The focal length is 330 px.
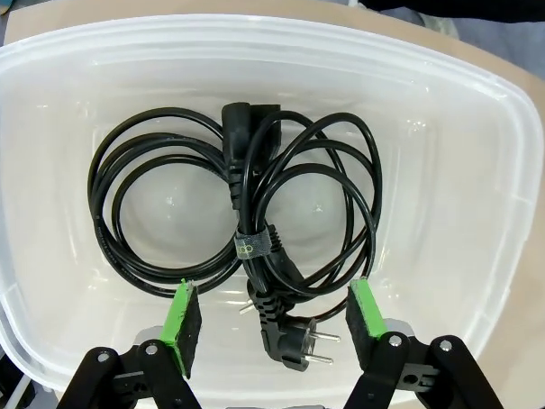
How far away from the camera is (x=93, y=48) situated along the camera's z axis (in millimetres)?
118

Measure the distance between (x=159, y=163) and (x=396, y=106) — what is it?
0.578 ft

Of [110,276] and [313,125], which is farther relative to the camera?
[110,276]

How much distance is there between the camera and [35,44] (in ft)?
0.350

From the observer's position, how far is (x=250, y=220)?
180 mm

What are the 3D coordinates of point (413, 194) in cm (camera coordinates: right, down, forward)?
(11.8, -0.9, 25.5)

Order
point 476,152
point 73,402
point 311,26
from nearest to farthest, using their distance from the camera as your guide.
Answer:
point 73,402
point 311,26
point 476,152

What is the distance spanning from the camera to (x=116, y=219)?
0.222m

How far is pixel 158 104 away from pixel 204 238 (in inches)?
4.10

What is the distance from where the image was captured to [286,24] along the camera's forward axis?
116mm

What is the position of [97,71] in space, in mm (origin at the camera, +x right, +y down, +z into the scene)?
(-103, -79, 163)

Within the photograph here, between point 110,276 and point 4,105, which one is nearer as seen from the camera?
point 4,105

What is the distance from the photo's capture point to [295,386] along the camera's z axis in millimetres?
194

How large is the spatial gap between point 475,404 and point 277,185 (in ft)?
0.477

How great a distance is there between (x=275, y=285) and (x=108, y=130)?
16.2 cm

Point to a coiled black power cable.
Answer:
[247,214]

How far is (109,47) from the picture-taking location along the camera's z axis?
0.395 feet

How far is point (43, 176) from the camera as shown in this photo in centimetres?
19.2
